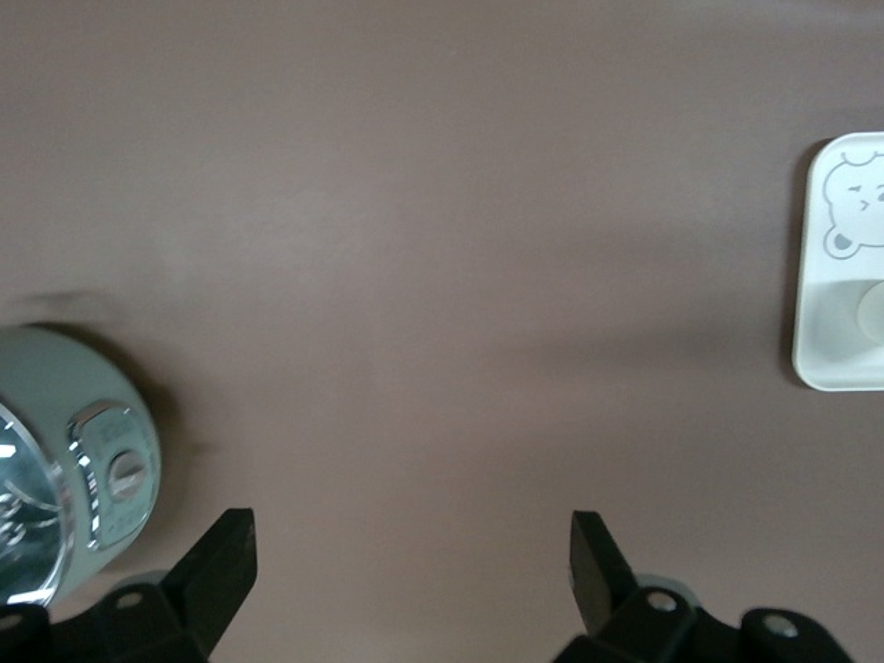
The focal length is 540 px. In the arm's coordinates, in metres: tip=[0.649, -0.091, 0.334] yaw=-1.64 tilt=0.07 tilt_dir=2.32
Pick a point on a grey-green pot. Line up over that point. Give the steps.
Grey-green pot: pixel (64, 463)
Where the gripper would land: (452, 353)
Offset right in the picture ~ -0.288 m
Offset up in the picture ~ -0.059 m
Picture right, in the arm's axes = (cos(yaw), sin(yaw)) = (cos(-1.64), sin(-1.64)) = (-0.069, -0.998)
Picture up, in the arm's axes = (-sin(yaw), cos(yaw)) = (0.998, -0.069)
Move = offset right * picture right + offset up * picture up = -0.288 * (-0.069, -0.998) + (-0.059) * (0.998, -0.069) = (-0.039, 0.291) m
New position = tip + move = (0.649, -0.091) + (-0.039, 0.291) = (0.610, 0.200) m
Distance to move = sqrt((-0.039)**2 + 0.291**2) = 0.294 m
Lined up already (within 0.02 m)? 0.294 >= 0.02, so no
